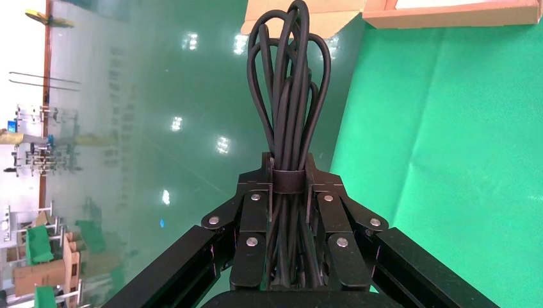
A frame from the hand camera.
Tell me the distance from the viewpoint to the spot at pixel <244, 156>. Measure in inches. A rough figure will do. Leave out the unit. 23
Checking: how far is the spot at pixel <488, 248> from my camera right now (inches)? A rough figure will do. Leave out the unit. 12
Work out how far the spot at pixel <489, 217> is from the camera's viewpoint. Measure in inches. A rough figure will do. Leave out the unit. 12
